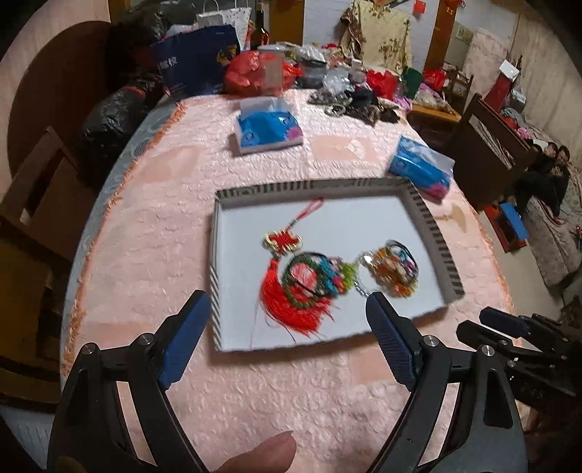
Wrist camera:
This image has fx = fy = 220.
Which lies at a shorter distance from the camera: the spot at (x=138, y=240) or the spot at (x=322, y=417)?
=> Closer: the spot at (x=322, y=417)
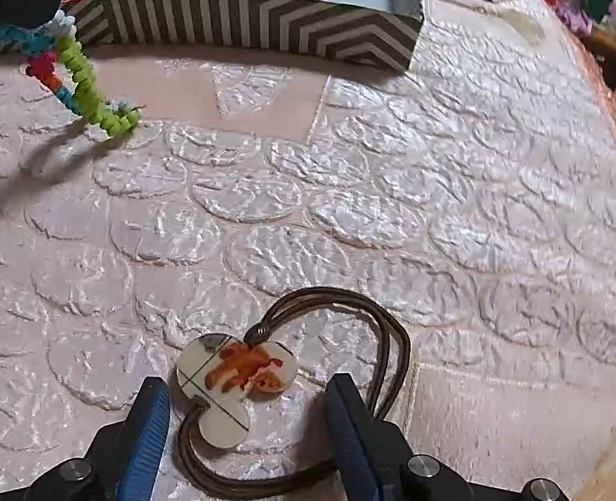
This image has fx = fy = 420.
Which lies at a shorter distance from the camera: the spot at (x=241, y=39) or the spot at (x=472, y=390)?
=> Closer: the spot at (x=472, y=390)
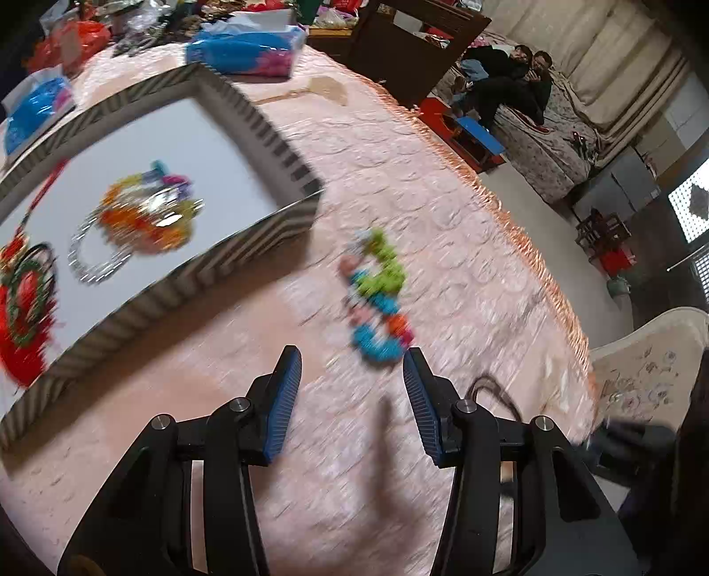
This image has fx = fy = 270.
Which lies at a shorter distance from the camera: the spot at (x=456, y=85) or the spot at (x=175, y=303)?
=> Closer: the spot at (x=175, y=303)
